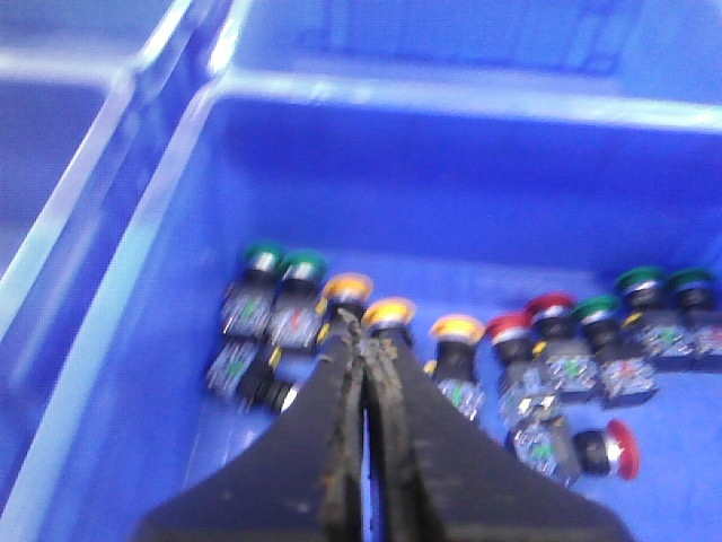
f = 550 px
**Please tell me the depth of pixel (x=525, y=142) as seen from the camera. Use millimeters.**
About 381 millimeters.

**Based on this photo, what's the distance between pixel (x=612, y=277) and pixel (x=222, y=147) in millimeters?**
About 342 millimeters.

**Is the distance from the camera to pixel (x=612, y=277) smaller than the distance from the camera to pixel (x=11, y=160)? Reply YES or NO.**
NO.

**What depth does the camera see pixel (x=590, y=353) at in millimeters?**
About 411 millimeters.

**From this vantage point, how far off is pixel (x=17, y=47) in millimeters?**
About 633 millimeters.

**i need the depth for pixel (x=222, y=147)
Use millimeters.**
About 384 millimeters.

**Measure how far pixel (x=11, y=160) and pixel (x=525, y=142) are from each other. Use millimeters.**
About 373 millimeters.

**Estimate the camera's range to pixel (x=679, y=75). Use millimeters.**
About 537 millimeters.

